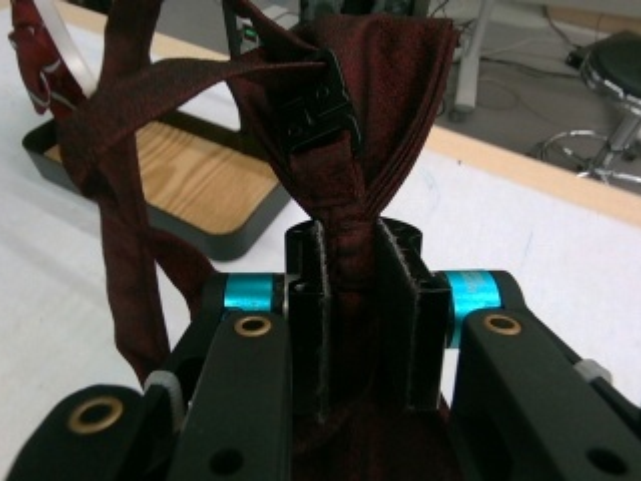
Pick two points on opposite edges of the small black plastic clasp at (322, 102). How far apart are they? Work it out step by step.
Real size ≈ 1.5 cm
Edge pixels: (280, 106), (350, 100)
Size in pixels = √((350 − 280)² + (106 − 100)²) = 70 px
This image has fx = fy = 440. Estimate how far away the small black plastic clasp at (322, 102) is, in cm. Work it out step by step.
Depth = focal length × real size ÷ size in pixels = 440 × 1.5 ÷ 70 = 9.4 cm
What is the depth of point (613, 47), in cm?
102.4
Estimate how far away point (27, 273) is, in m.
0.284
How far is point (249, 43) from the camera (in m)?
0.290
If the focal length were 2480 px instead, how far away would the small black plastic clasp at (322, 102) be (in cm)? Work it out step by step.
Depth = focal length × real size ÷ size in pixels = 2480 × 1.5 ÷ 70 = 53.1 cm
